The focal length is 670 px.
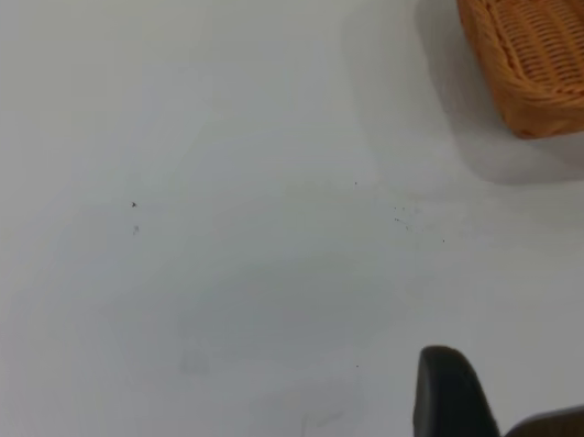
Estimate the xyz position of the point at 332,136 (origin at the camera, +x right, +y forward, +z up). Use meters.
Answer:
(0.032, 0.525, 0.064)

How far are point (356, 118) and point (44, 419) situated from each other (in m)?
0.31

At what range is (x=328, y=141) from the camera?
52.3 centimetres

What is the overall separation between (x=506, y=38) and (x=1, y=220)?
1.240 feet

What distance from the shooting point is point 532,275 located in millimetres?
462

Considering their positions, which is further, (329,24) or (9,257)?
(329,24)

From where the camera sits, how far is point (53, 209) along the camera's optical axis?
0.51 metres

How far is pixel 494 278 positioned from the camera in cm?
46.3

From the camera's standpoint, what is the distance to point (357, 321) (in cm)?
45.4

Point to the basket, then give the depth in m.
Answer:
(548,58), 0.526 m

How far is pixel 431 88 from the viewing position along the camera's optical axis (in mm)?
540

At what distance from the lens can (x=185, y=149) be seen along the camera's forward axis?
1.728 feet

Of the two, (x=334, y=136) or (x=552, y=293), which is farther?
(x=334, y=136)

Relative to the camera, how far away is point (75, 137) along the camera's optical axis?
53.8cm

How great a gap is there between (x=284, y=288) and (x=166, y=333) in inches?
3.40

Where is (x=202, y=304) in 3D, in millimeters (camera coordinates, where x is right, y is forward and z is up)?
(-62, 466, -60)

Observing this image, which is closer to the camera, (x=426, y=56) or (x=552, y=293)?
(x=552, y=293)

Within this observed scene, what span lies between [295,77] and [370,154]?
0.312 ft
